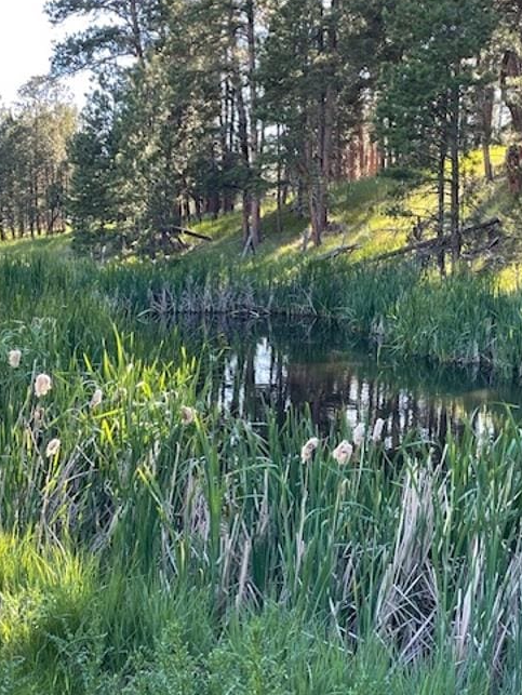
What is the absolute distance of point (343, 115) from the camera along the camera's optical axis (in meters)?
22.4

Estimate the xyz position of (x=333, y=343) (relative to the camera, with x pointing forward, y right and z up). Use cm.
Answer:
(1271, 115, 7)

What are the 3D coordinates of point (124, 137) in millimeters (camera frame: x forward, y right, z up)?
(21415, -3659, 5636)

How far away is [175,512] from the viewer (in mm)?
3769

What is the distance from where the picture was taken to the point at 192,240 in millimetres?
26249

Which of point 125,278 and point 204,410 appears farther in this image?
point 125,278

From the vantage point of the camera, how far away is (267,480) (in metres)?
3.39

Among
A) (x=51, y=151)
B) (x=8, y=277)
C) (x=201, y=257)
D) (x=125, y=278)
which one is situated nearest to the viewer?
(x=8, y=277)

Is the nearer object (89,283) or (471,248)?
(89,283)

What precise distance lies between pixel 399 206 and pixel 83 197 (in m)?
11.6

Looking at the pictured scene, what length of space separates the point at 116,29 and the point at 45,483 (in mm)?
24987

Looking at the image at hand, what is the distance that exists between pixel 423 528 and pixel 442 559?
17 cm

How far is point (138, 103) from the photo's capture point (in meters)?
21.4

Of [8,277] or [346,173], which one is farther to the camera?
[346,173]

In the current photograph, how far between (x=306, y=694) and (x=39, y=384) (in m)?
1.90

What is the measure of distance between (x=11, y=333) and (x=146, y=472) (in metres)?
2.36

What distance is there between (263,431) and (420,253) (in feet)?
35.7

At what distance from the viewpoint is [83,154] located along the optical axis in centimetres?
2405

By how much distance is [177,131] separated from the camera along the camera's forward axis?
908 inches

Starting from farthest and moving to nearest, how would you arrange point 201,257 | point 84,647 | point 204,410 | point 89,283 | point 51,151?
point 51,151, point 201,257, point 89,283, point 204,410, point 84,647

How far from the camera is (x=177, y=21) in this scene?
71.0ft

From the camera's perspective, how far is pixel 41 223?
1958 inches

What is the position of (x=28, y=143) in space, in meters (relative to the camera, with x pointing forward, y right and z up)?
(39.11, -11.38, 10.01)
